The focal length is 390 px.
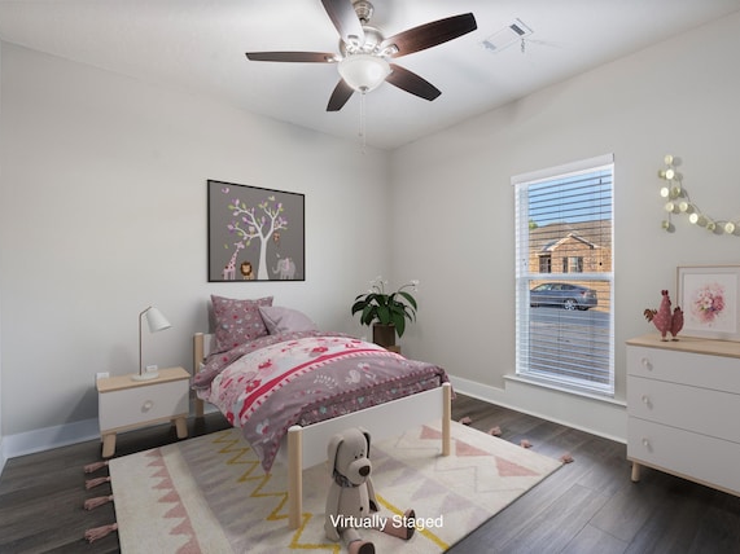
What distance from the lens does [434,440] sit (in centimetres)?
270

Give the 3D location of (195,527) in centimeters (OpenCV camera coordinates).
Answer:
(-81, 116, 183)

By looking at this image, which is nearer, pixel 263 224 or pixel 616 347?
pixel 616 347

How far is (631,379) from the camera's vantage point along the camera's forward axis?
2.22 metres

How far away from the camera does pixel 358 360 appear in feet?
7.78

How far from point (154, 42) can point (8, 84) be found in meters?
1.03

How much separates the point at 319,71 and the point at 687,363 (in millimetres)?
3021

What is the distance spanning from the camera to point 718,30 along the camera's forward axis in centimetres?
225

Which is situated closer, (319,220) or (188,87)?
(188,87)

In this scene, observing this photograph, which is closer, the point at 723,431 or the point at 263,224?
the point at 723,431

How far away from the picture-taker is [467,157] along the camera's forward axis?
12.4ft

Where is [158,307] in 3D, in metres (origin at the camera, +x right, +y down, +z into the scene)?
(-1.71, 0.25, 3.21)

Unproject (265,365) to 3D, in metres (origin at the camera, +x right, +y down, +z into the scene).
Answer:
(-0.64, 0.54, 2.40)

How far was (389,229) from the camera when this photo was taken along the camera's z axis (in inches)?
186

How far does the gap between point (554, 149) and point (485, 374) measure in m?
2.09

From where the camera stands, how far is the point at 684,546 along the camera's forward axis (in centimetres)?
161

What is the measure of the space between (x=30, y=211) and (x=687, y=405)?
4237 mm

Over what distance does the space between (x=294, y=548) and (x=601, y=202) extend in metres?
2.94

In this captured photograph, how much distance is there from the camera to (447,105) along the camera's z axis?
3.46 meters

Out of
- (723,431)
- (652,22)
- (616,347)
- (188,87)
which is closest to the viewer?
(723,431)

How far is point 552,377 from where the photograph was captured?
124 inches

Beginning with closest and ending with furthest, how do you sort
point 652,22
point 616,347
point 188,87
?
point 652,22 < point 616,347 < point 188,87

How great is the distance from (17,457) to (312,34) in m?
3.36
